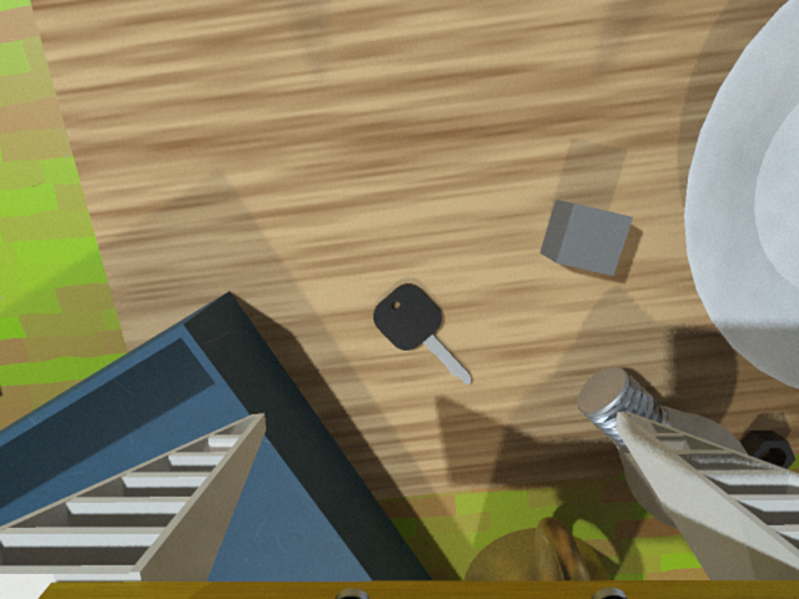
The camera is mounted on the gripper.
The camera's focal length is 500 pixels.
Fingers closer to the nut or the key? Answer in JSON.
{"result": "key"}

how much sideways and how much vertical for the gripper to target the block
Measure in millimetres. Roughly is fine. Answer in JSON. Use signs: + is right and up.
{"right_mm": 61, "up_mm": 40}

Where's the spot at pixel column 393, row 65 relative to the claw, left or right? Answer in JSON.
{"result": "left"}

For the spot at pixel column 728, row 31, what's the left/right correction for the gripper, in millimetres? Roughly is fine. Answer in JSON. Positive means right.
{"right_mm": 119}

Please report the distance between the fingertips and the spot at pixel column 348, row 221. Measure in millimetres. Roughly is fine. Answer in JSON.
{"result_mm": 110}

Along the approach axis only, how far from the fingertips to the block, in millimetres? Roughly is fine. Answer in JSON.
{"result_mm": 72}

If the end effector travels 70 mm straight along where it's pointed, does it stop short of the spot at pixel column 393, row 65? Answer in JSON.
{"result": true}

